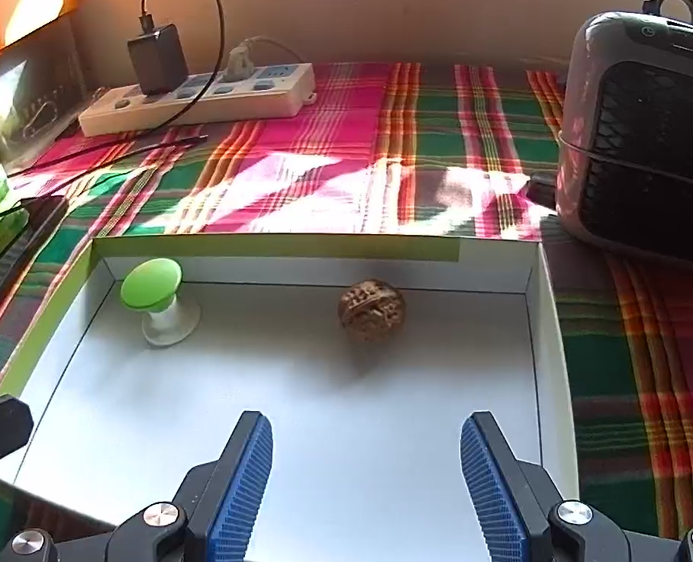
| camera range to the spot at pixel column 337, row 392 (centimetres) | 19.8 |
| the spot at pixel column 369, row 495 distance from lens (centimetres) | 16.4 |
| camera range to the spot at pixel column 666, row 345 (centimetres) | 19.2 |
